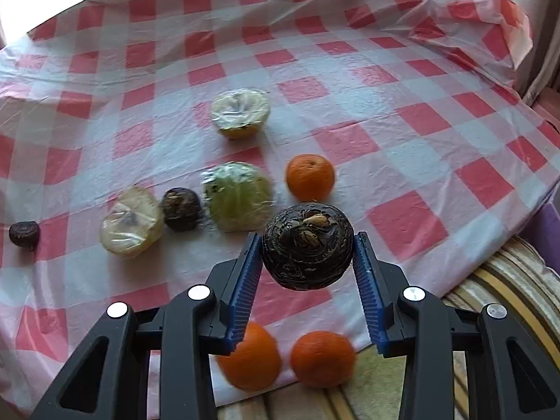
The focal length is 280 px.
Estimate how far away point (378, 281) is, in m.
0.081
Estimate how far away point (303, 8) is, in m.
0.507
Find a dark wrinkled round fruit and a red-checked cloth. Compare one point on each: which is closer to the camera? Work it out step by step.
Dark wrinkled round fruit: pixel (308, 238), depth ≈ 10.5 cm
Red-checked cloth: pixel (381, 64), depth ≈ 41.7 cm
Compare the depths: 10.5 < 41.7
Closer to the camera: dark wrinkled round fruit
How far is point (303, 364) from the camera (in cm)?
12.7
